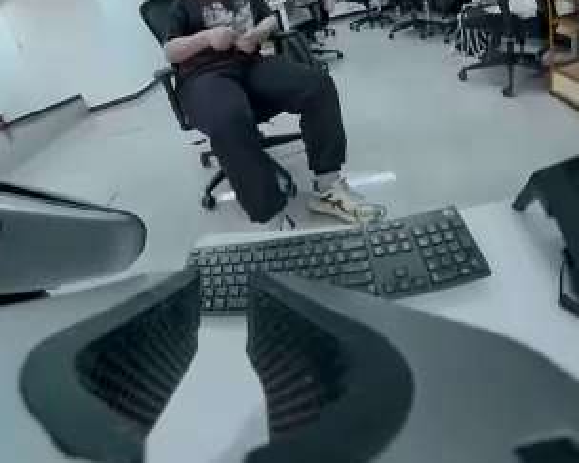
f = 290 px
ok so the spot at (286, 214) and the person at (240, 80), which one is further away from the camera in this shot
the spot at (286, 214)
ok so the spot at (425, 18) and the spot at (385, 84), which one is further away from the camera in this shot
the spot at (425, 18)
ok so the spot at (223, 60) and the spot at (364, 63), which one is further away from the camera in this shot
the spot at (364, 63)
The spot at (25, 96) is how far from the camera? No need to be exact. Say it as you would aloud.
three hundred thirty-nine centimetres
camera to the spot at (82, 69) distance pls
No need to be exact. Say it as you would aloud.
three hundred seventeen centimetres
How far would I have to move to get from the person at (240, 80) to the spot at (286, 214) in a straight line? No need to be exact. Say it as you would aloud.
fifty-seven centimetres
